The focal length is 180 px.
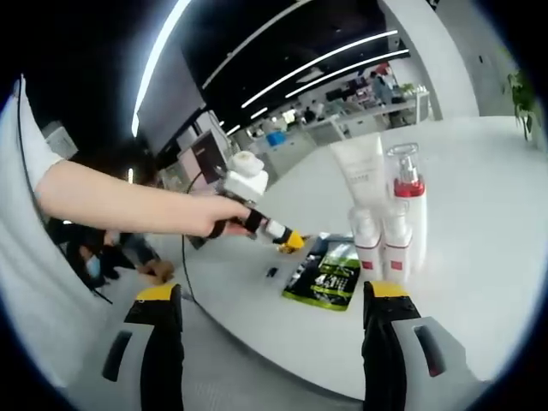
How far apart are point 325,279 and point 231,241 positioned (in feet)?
1.226

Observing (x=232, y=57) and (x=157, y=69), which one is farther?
(x=232, y=57)

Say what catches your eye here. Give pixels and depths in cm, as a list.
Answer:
- white tube (360, 170): 18.6 cm
- red collar (409, 188): 14.8 cm

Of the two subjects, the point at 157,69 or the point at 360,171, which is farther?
the point at 157,69

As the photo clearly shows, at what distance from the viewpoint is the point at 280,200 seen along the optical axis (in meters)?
0.676

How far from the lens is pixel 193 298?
37.3cm

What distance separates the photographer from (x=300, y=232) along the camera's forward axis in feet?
1.393

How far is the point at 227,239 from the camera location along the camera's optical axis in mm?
594

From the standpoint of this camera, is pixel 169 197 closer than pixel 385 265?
No

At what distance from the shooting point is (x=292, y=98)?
421.8 centimetres

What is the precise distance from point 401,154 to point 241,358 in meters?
0.331

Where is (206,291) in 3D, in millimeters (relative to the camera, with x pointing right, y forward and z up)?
(-153, 378, -203)

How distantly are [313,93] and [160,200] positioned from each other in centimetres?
496.0

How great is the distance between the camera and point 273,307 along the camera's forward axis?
260 mm

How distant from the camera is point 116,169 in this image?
8.802ft

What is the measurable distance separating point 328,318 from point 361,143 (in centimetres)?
22.0

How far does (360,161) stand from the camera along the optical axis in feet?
0.597

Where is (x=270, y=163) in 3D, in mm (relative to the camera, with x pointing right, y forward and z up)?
(-23, 3189, 750)
